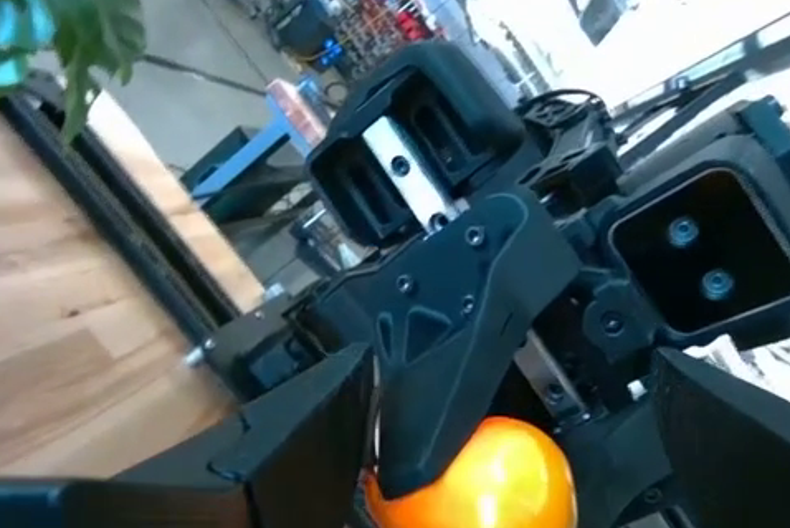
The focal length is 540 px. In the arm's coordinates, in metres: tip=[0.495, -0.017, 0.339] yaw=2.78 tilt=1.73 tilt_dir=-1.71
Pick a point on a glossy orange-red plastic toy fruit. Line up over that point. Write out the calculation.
Glossy orange-red plastic toy fruit: pixel (485, 523)
Where the gripper would land: (493, 386)
Error right in the image: about 0.011 m
Error up in the image: about -0.025 m
Image right, in the arm's axes = (cos(yaw), sin(yaw)) = (cos(2.78), sin(2.78)) = (-0.935, 0.354)
Image up, in the arm's axes = (-sin(yaw), cos(yaw)) = (-0.354, -0.935)
Move = error right * image right + error up * image up = 0.011 * (-0.935, 0.354) + (-0.025) * (-0.354, -0.935) = (-0.001, 0.027) m
Target = tip + move = (0.495, -0.017) + (-0.001, 0.027) = (0.494, 0.010) m
Length of the move = sqrt((-0.001)^2 + 0.027^2) = 0.027 m
Lined up to begin with (within 0.02 m)? 0.027 >= 0.02, so no
